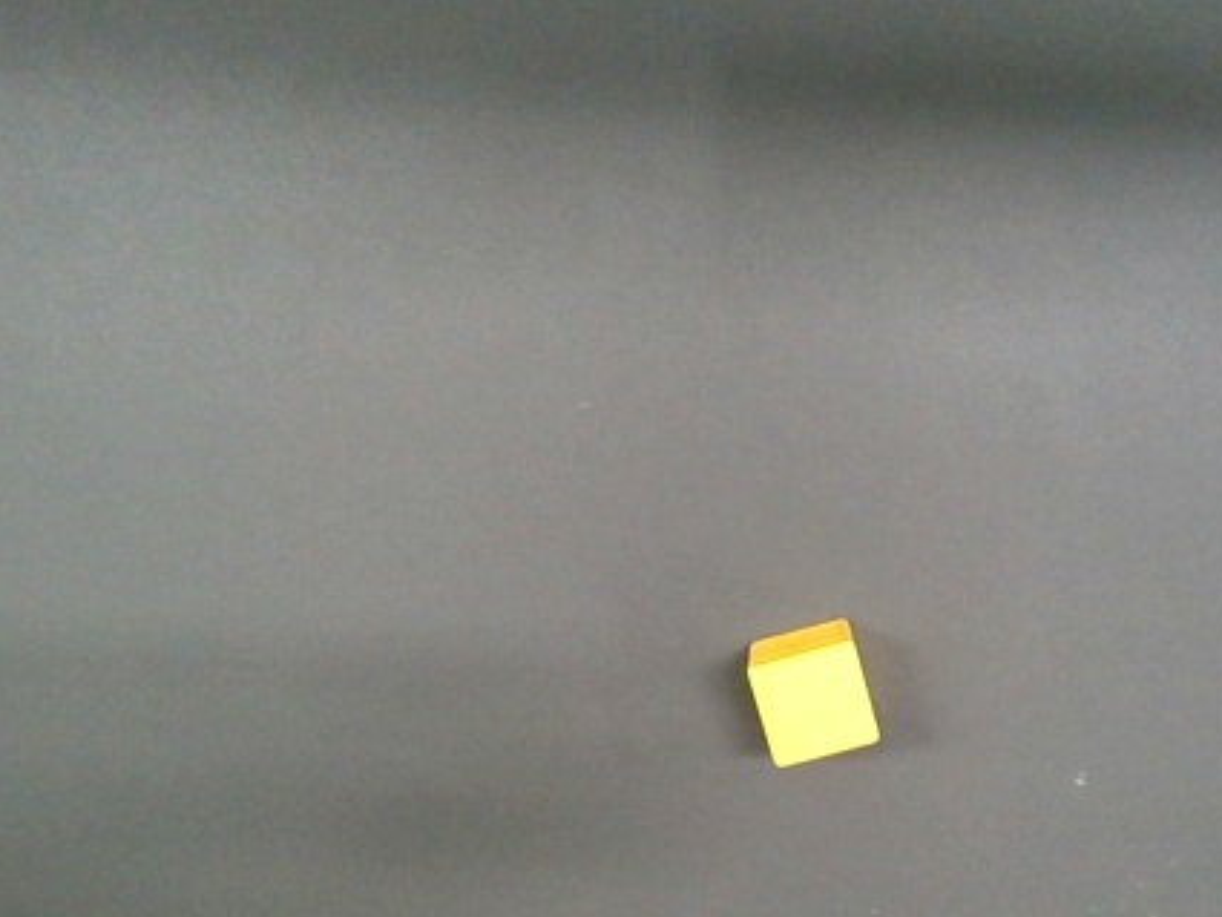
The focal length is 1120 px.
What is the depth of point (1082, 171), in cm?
50.6
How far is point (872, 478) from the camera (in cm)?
53.5
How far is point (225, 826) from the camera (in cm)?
57.8
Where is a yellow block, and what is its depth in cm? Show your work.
Location: (806, 674)
Edge pixels: (756, 708), (864, 679)
Apparent size = sqrt((864 - 756)^2 + (708 - 679)^2) = 112 px
True size: about 5.1 cm
Distance = focal length * true size / apparent size = 1120 * 5.1 / 112 = 51.0 cm
